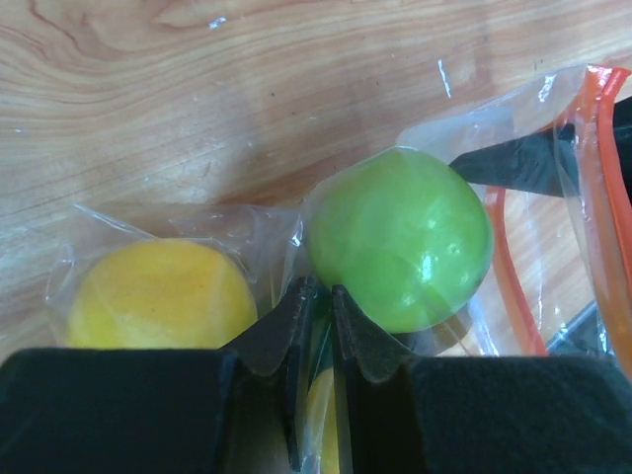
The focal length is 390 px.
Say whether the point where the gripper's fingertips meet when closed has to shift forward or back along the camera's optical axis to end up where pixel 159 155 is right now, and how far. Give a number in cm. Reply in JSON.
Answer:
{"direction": "forward", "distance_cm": 2.9}

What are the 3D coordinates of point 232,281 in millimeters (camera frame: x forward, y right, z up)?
(163, -38, -18)

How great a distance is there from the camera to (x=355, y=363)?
0.070m

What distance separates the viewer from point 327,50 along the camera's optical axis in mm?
213

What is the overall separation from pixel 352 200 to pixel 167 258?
0.078m

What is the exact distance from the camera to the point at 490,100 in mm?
291

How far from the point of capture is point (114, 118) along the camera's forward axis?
0.166 m

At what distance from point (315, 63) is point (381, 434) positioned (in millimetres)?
202

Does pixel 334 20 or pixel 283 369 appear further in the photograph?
pixel 334 20

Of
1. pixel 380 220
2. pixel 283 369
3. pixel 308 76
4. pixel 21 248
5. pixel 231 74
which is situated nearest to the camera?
pixel 283 369

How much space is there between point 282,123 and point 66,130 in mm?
100

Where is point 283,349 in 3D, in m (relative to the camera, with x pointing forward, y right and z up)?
(0.081, -0.008, -0.023)

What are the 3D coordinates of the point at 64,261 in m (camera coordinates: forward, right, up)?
(0.167, -0.113, -0.009)

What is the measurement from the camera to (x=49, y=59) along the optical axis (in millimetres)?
151

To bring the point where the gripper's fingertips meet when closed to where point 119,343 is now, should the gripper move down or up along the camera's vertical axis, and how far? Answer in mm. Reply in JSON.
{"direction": "down", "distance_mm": 19}

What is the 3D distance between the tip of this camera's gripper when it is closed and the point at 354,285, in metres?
0.016

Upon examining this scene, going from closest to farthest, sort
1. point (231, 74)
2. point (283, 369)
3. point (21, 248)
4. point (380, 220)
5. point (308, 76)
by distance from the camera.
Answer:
point (283, 369) → point (380, 220) → point (21, 248) → point (231, 74) → point (308, 76)

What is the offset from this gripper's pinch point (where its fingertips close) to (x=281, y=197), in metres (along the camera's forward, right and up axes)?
(0.066, -0.022, 0.043)

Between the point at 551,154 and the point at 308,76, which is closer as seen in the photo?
the point at 551,154

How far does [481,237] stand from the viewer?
0.484ft

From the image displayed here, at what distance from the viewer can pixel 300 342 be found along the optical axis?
9.6cm

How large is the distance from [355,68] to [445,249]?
0.450 feet

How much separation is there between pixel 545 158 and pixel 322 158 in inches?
4.63

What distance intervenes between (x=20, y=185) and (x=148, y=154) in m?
0.051

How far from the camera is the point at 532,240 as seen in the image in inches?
14.23

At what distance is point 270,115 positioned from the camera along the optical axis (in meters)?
0.203

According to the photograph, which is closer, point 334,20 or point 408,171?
point 408,171
